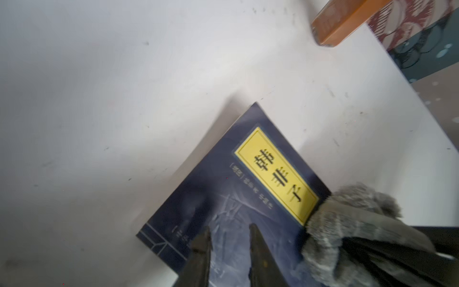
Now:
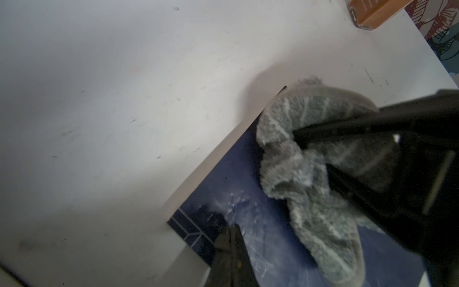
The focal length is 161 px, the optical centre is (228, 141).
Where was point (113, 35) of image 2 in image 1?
[86, 73]
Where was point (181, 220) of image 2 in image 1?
[148, 233]
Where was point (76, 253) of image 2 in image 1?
[55, 268]
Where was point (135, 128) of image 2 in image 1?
[107, 155]
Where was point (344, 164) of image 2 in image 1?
moved
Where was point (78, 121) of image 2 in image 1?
[54, 152]
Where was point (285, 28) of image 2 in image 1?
[249, 52]
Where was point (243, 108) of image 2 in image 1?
[207, 129]
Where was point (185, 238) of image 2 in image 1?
[152, 248]
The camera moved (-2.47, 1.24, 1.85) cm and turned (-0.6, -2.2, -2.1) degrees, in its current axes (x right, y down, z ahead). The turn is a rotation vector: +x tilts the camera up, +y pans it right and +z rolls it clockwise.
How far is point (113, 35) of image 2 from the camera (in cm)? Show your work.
Same point in image 1: (86, 73)
Lens distortion: small, but non-square pixels can throw off triangulation
Estimated depth ≈ 10.6 cm
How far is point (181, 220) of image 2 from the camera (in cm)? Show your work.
Same point in image 1: (148, 233)
Lens distortion: small, but non-square pixels can throw off triangulation
Estimated depth ≈ 9.3 cm
